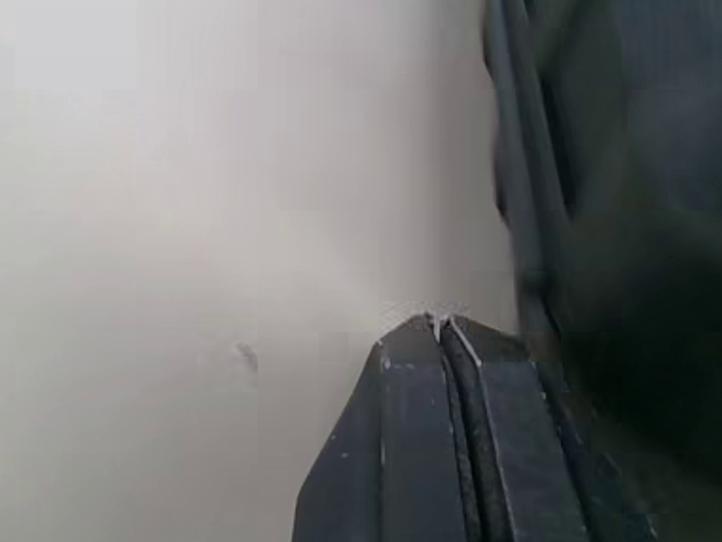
Prompt: Quick check: how far is the spot at pixel (368,455) from the spot at pixel (539,448)? In centimeters, please. Answer in JSON.
Response: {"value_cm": 1.5}

Prompt: Quick check: how far is the spot at pixel (330,254) from the spot at pixel (516,165)? In centimeters, please. Answer in JSON.
Response: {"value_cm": 3.5}

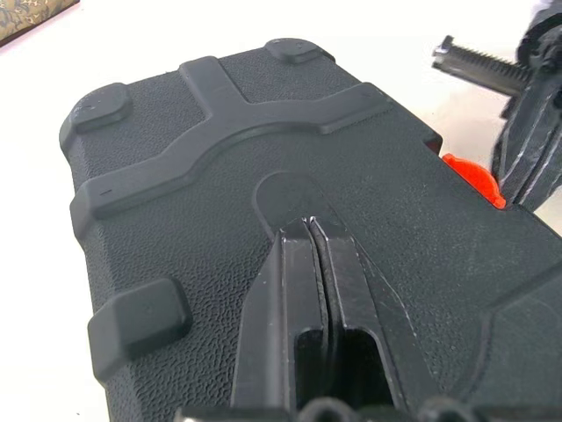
Prompt: Quick check: how far is the spot at pixel (135,190) from the spot at pixel (345,184)? In centimeters, please. Answer in JSON.
Response: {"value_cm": 7.8}

Prompt: Quick check: how far is the spot at pixel (172,301) from the spot at pixel (407,112)? In centimeters, please. Answer in JSON.
Response: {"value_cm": 12.8}

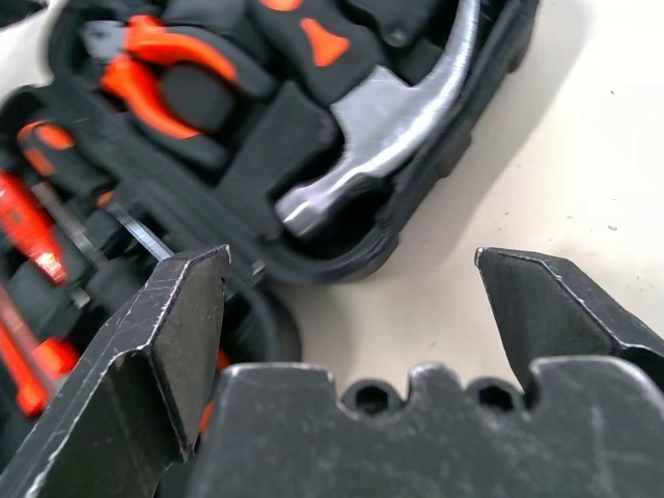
Prompt: Quick check: how far is the spot at pixel (43,176) from the spot at pixel (530,215)? In centimeters, please. Answer in JSON.
Response: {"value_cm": 22.6}

Prompt: Quick check: how far is the spot at pixel (76,344) from the spot at pixel (626,98)? In centimeters, please. Answer in JSON.
Response: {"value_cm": 24.0}

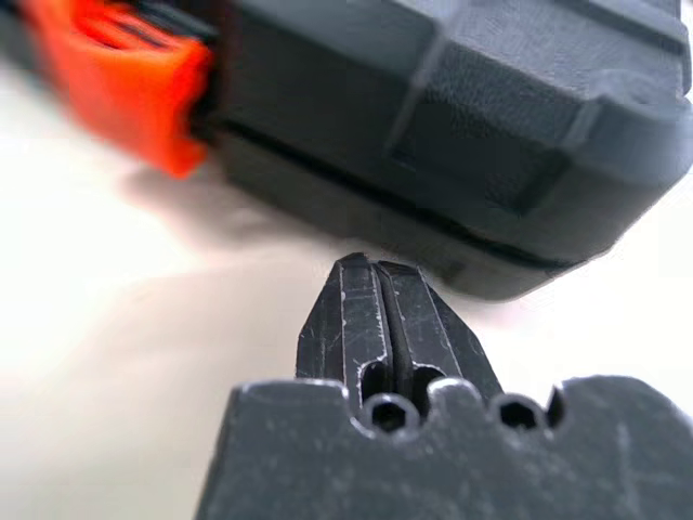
Prompt: Quick check: how far is the spot at pixel (507,101) from the spot at pixel (279,65)? In centimeters, please. Answer in JSON.
Response: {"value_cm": 4.0}

Prompt: Quick check: how far is the spot at pixel (460,197) from the spot at pixel (614,369)? In centimeters, please. Answer in JSON.
Response: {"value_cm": 7.4}

